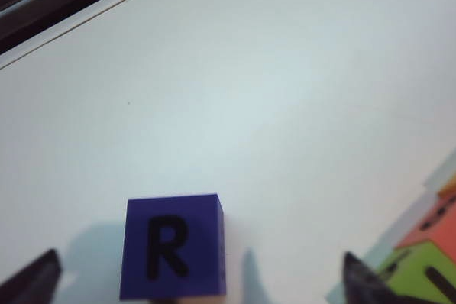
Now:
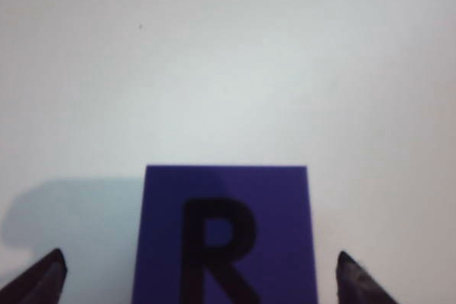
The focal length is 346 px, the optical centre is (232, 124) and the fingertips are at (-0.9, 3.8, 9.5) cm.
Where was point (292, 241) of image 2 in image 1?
[208, 236]
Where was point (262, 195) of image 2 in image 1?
[191, 211]
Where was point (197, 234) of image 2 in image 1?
[157, 235]
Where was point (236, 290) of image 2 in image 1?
[177, 263]
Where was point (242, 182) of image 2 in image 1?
[180, 205]
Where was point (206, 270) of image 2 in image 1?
[161, 256]
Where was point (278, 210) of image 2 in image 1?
[200, 219]
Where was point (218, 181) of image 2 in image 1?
[167, 206]
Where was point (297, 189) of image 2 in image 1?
[211, 206]
